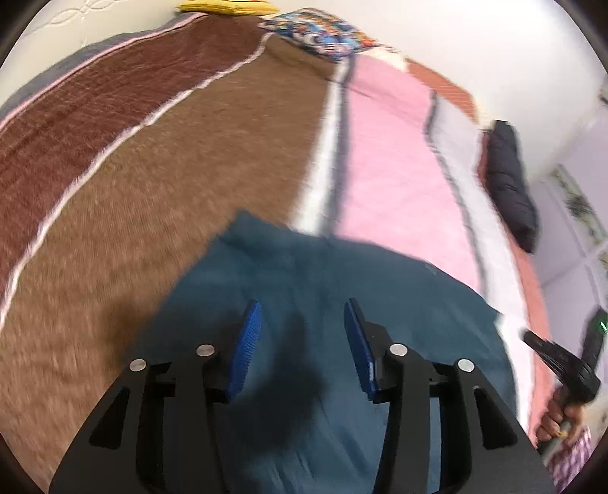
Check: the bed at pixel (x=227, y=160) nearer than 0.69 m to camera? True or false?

True

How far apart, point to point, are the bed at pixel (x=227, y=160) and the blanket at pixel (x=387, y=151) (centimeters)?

~35.4 cm

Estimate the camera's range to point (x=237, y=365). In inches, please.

I'd say 3.0 in.

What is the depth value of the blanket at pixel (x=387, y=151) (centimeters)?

The camera is 46.6 cm from the blanket at pixel (x=387, y=151).

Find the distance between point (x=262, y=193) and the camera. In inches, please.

It's 10.8 in away.

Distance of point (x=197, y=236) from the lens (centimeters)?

Looks like 21.7 cm.

